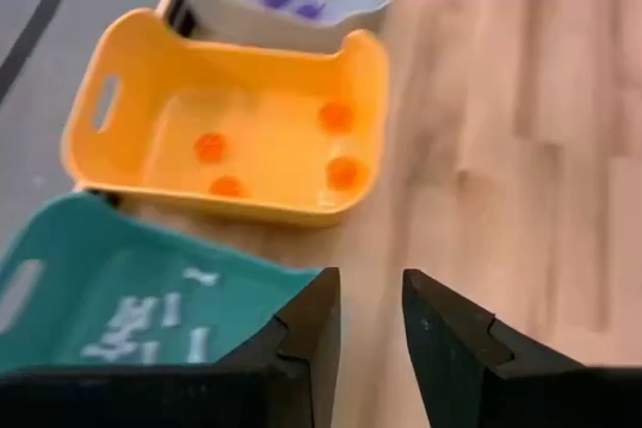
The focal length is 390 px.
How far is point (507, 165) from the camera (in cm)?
33.5
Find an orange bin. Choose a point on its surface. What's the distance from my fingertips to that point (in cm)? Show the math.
Where the fingertips would meet: at (373, 285), depth ≈ 11.0 cm
Orange bin: at (236, 131), depth ≈ 33.6 cm
Forward = object depth - fingertip depth = 33.6 - 11.0 = 22.6 cm
Right of the fingertips ≈ -9.8 cm
Down from the fingertips ≈ -9.4 cm
Total distance = √(forward² + right² + down²) = √(22.6² + (-9.8)² + (-9.4)²) = 26.4 cm
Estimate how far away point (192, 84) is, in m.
0.34
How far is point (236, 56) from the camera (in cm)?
31.0
